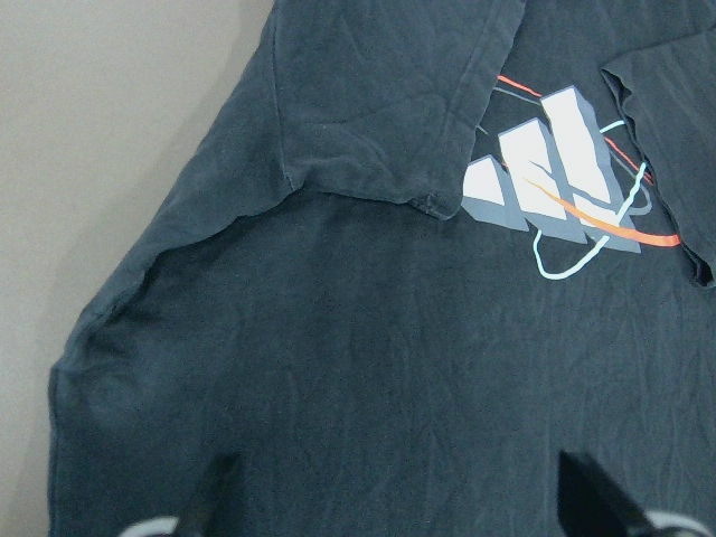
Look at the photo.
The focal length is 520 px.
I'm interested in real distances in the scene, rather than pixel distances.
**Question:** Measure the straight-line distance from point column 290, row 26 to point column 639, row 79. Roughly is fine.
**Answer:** 29 centimeters

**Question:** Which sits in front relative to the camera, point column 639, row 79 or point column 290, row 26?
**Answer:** point column 290, row 26

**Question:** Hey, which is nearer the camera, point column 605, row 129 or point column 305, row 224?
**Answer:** point column 305, row 224

